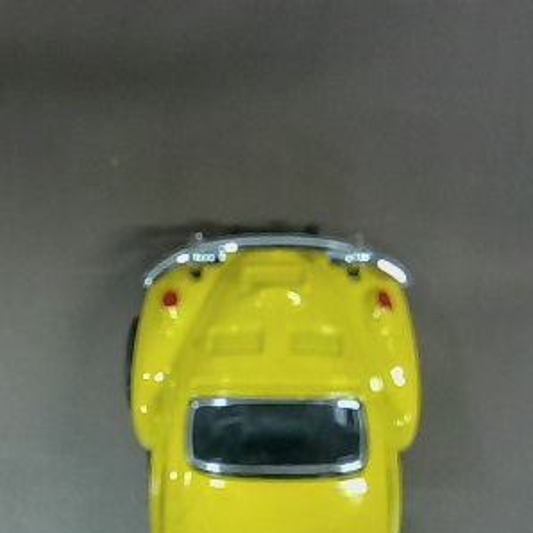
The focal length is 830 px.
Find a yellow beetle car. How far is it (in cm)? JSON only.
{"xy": [274, 381], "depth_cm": 12.6}
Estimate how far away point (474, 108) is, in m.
0.129
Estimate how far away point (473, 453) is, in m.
0.158
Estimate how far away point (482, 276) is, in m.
0.142
